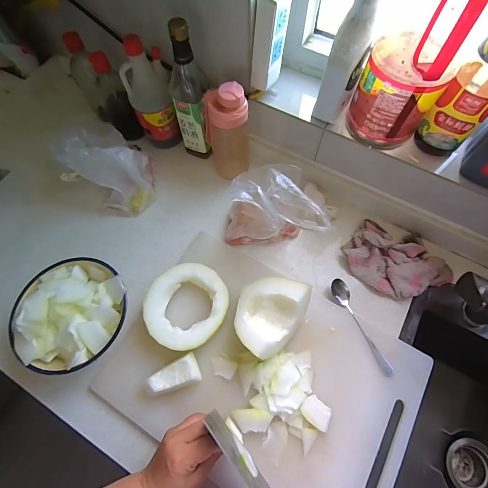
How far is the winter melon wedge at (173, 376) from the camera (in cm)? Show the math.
Opposite edges: (146, 384), (198, 365)
True size: about 8.6 cm
Apparent size = sqrt((198 - 146)^2 + (384 - 365)^2) = 55 px
Focal length: about 290 px
Distance = focal length * true size / apparent size = 290 * 8.6 / 55 = 45.3 cm
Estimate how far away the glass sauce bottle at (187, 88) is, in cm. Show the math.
Opposite edges: (185, 20), (190, 153)
True size: about 24.4 cm
Apparent size = sqrt((190 - 185)^2 + (153 - 20)^2) = 133 px
Distance = focal length * true size / apparent size = 290 * 24.4 / 133 = 53.2 cm
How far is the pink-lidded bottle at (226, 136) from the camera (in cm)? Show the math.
Opposite edges: (223, 83), (232, 179)
True size: about 18.1 cm
Apparent size = sqrt((232 - 223)^2 + (179 - 83)^2) = 96 px
Distance = focal length * true size / apparent size = 290 * 18.1 / 96 = 54.7 cm
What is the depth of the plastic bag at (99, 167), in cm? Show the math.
Opposite edges: (71, 133), (149, 205)
True size: about 20.6 cm
Apparent size = sqrt((149 - 71)^2 + (205 - 133)^2) = 106 px
Distance = focal length * true size / apparent size = 290 * 20.6 / 106 = 56.4 cm
